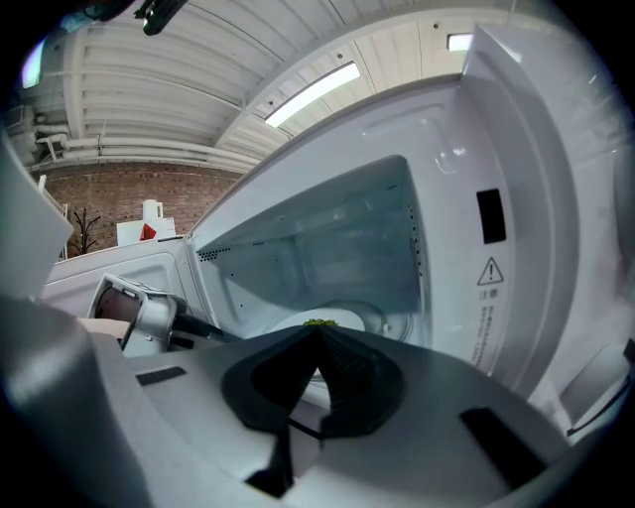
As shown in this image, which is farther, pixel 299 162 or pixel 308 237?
pixel 308 237

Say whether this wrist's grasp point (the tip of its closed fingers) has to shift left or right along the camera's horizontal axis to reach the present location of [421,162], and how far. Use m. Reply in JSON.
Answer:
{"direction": "right", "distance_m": 0.052}

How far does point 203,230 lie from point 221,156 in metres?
2.675

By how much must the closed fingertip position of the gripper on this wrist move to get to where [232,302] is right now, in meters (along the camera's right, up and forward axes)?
(-0.148, -0.044, 0.142)

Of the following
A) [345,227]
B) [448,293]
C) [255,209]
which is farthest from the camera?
[345,227]

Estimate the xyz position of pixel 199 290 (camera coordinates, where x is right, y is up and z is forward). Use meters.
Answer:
(-0.186, -0.065, 0.200)

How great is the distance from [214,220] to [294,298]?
0.939 feet

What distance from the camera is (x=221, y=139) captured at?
5.524 ft

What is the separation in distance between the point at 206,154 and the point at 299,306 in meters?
2.645

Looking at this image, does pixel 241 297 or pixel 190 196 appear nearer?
pixel 241 297

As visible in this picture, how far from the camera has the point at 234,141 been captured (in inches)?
79.08

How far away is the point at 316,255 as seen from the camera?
387 millimetres

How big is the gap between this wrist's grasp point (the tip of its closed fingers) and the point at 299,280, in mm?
300

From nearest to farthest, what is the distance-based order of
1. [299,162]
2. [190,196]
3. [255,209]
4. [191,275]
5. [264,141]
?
[299,162]
[255,209]
[191,275]
[190,196]
[264,141]

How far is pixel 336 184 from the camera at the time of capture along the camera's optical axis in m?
0.082

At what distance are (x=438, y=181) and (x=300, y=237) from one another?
35.9 centimetres

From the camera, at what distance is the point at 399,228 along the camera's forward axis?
274 millimetres

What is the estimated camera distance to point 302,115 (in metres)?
1.903

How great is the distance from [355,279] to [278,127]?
2.784m

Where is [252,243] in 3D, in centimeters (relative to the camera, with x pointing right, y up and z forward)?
(-13.2, 1.3, 29.5)

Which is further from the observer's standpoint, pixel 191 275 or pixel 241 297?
pixel 241 297

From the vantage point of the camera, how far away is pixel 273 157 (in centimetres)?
8.8

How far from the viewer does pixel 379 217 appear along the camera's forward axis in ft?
0.951

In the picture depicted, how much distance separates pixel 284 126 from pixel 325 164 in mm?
2887

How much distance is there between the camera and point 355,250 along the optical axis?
332mm

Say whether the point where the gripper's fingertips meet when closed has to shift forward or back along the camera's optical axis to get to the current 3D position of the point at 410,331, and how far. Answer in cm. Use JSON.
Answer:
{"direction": "forward", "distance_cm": 6.2}

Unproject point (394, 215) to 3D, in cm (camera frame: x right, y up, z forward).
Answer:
(15.4, 6.7, 27.3)
